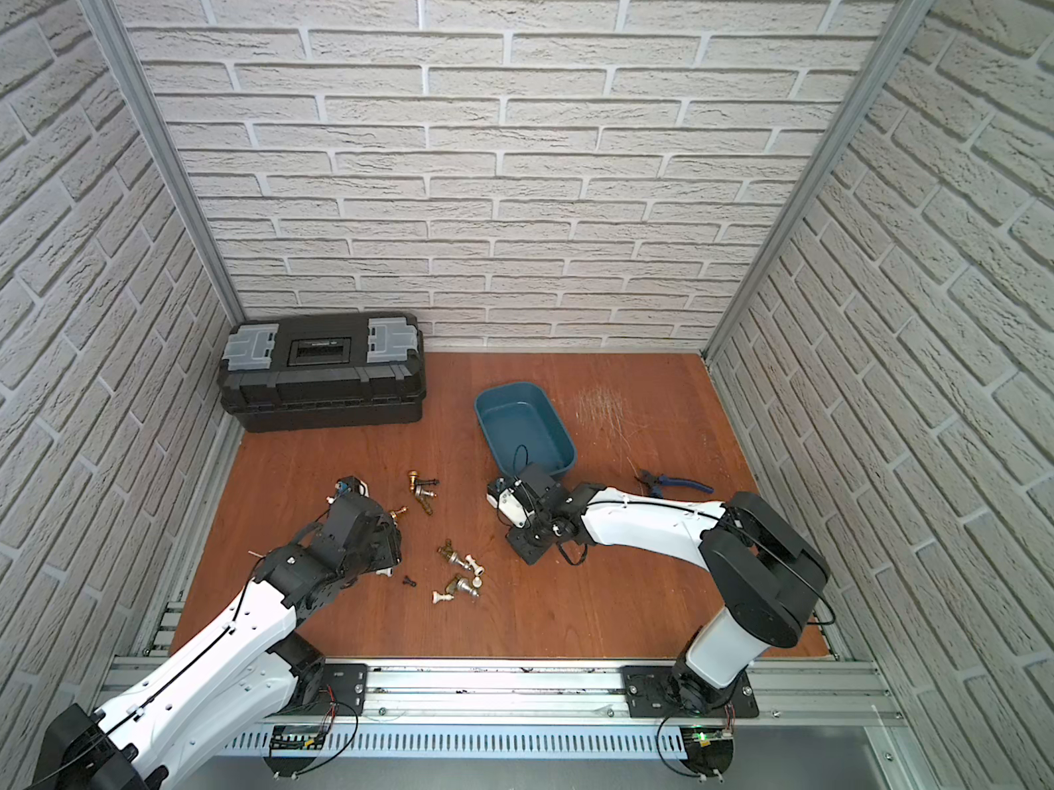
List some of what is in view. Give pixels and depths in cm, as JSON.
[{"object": "bronze rook piece", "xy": [450, 588], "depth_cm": 84.8}, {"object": "black toolbox grey latches", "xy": [343, 368], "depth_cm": 95.5}]
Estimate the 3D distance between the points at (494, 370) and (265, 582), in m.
0.768
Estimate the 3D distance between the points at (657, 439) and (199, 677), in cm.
93.3
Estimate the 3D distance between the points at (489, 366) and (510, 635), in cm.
62.0
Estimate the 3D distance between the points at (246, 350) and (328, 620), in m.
0.544
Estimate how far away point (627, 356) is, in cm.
124.1
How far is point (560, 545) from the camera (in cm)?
79.2
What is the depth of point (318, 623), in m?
0.822
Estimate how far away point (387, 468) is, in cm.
101.4
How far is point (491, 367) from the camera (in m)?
1.201
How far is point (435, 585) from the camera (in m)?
0.859
